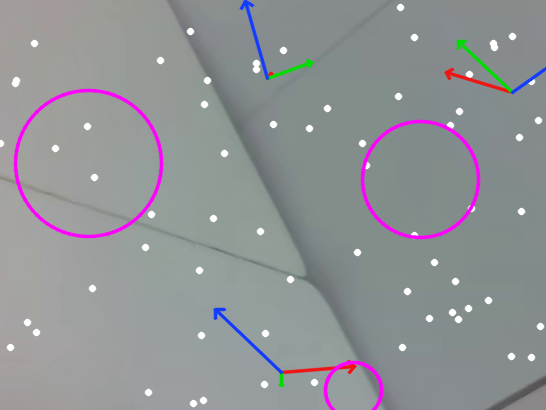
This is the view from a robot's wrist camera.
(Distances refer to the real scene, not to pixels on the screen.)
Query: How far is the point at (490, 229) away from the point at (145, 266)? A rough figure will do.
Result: Looks like 33 centimetres.
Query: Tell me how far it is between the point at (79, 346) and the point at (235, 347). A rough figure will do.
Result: That's roughly 16 centimetres.
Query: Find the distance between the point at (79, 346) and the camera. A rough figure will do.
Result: That's 37 centimetres.
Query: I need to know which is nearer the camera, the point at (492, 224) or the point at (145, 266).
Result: I'd say the point at (145, 266).
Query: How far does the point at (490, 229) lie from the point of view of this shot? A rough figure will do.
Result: Its depth is about 67 centimetres.
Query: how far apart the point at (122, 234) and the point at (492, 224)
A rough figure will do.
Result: 34 centimetres
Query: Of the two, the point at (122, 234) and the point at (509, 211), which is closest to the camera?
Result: It looks like the point at (122, 234) is nearer.
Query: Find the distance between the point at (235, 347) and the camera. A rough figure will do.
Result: The camera is 51 centimetres from the point at (235, 347).
